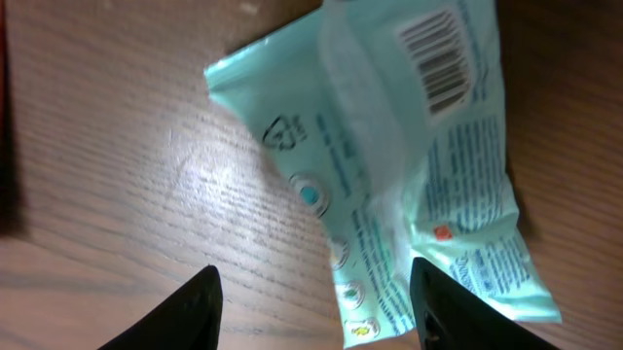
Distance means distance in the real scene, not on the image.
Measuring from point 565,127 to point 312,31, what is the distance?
3.75 inches

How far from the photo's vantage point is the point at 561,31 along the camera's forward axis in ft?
0.324

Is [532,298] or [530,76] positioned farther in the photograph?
[532,298]

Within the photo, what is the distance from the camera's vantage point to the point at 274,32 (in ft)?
0.329

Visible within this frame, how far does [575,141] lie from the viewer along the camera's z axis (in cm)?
11.4

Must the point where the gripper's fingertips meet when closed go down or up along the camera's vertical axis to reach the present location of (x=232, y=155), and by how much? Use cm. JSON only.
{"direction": "up", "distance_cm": 4.2}

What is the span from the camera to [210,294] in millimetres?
79

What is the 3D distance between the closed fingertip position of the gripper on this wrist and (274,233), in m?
0.042

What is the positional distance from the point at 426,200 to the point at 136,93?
0.109m

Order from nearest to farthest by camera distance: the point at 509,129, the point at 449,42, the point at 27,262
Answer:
the point at 449,42 < the point at 509,129 < the point at 27,262

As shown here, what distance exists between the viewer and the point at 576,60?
0.102 m

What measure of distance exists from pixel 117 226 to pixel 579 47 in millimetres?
182

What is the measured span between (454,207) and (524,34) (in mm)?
61

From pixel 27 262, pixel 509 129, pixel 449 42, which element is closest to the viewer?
pixel 449 42

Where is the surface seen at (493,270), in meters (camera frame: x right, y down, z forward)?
(0.073, 0.039, 0.124)

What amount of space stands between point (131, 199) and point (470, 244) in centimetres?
13.5

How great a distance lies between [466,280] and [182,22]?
0.140 m

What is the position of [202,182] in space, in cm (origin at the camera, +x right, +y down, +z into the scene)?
(-4.1, 0.3, 12.3)

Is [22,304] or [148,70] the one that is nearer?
[148,70]

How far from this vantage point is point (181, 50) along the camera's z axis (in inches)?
4.06

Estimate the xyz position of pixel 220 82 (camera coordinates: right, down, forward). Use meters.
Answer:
(-0.030, -0.031, 0.106)

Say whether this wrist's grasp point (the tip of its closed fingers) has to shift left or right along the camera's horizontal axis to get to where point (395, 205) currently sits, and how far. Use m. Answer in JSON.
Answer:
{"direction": "right", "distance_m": 0.031}

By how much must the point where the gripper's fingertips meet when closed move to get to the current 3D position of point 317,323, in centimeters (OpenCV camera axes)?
(0.5, 3.8, 5.9)

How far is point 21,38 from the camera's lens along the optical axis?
0.103 m

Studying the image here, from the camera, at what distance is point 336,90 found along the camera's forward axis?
96 millimetres

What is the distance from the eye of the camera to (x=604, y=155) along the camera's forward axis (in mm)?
115
